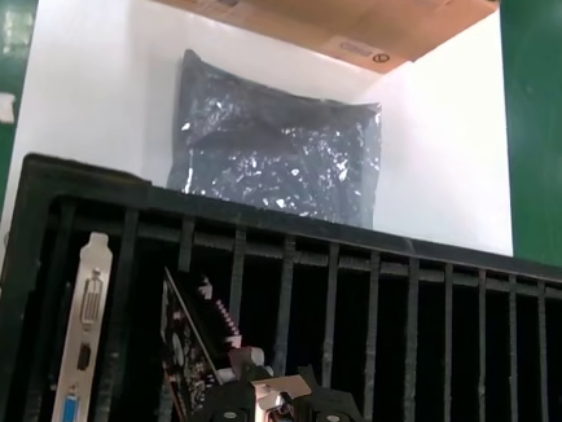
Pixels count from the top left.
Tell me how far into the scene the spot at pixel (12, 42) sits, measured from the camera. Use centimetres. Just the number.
102.8
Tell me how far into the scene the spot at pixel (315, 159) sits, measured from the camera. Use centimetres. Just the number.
52.0
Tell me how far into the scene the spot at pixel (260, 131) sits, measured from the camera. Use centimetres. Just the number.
50.3
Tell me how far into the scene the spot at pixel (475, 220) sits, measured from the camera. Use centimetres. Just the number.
64.5
